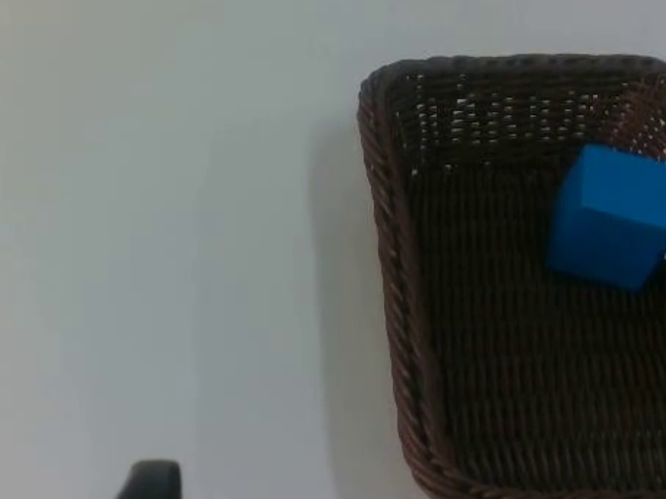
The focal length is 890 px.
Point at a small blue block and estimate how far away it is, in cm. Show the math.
Position in the image: (611, 215)
Endpoints: (597, 281), (630, 154)
Size in pixels = √((630 - 597)² + (281 - 154)²) = 131 px
Physical size ≈ 6.9 cm
Depth = focal length · physical size / size in pixels = 890 · 6.9 / 131 = 46.9 cm
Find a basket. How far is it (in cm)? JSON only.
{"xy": [529, 371], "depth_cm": 46.1}
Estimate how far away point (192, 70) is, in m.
0.647
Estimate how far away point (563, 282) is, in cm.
49.8
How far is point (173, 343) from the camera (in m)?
0.488
